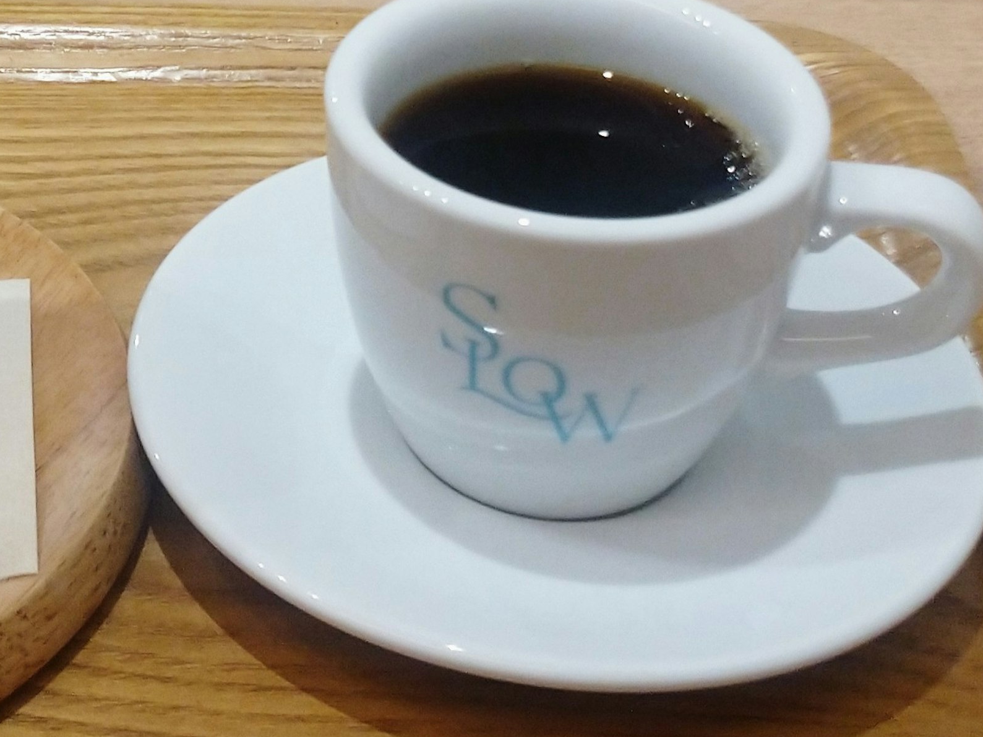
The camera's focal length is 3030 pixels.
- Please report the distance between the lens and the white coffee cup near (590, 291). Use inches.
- The camera is 18.7 inches from the white coffee cup near (590, 291).
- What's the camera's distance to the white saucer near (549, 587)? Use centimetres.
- 49.2 centimetres from the camera.
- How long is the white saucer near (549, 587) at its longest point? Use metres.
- Estimated 0.141 metres.
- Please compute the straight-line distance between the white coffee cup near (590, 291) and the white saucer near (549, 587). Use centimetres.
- approx 5.2 centimetres
